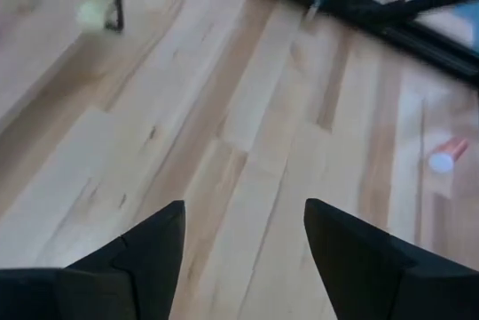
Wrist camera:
1. How much does the wrist need to advance for the fingertips to be even with the white cap at (441,161), in millimetres? Roughly is fine. Leave out the unit.
268
2. How far is the white cap at (441,161) laterally from where the fingertips are, in millimetres? Roughly is fine. Leave out the unit. Positive means right.
+291
